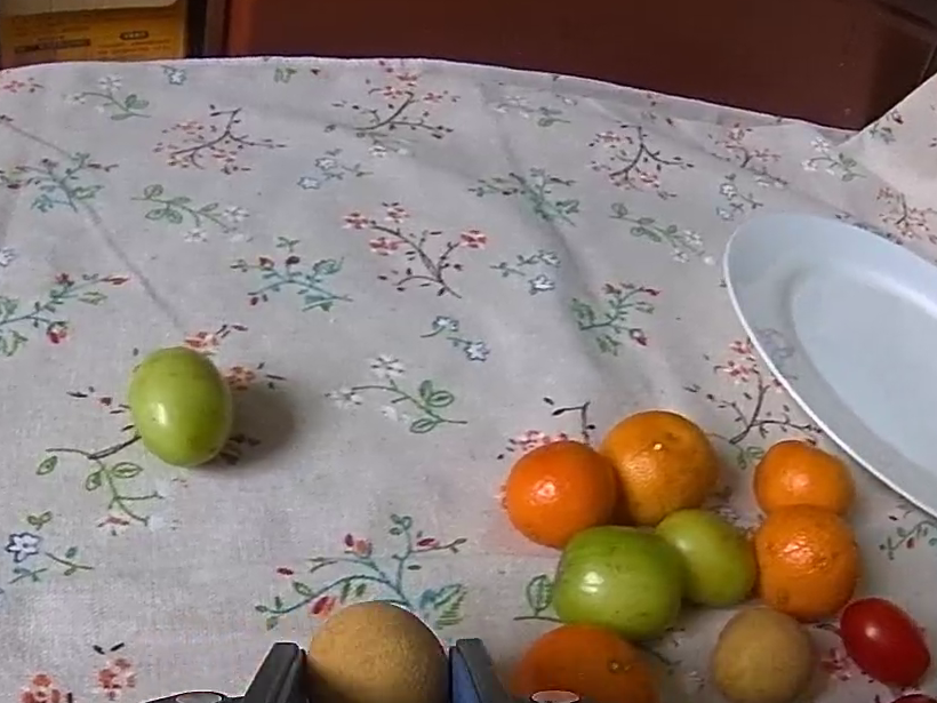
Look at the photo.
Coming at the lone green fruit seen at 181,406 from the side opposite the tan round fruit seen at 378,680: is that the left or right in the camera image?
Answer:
Left
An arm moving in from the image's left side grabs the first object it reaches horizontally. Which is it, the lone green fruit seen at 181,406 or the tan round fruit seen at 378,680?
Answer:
The lone green fruit
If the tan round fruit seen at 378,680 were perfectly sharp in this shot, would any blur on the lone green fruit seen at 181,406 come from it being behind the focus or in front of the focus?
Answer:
Behind the focus
